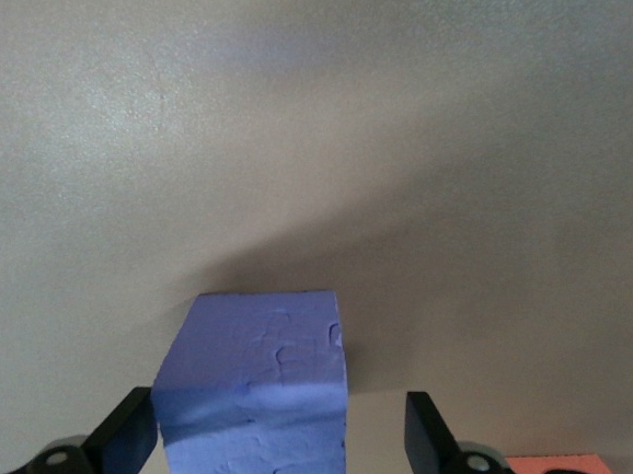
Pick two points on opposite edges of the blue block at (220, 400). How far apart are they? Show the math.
Real size ≈ 5.8 cm
Opposite edges: (152, 400), (346, 400)
Size in pixels = 346 − 152 = 194 px
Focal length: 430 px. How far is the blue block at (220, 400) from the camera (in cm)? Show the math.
Depth = focal length × real size ÷ size in pixels = 430 × 5.8 ÷ 194 = 12.9 cm
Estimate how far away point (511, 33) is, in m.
0.142
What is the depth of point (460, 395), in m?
0.203
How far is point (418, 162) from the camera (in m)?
0.158
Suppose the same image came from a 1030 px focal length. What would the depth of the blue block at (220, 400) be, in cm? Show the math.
Depth = focal length × real size ÷ size in pixels = 1030 × 5.8 ÷ 194 = 30.8 cm
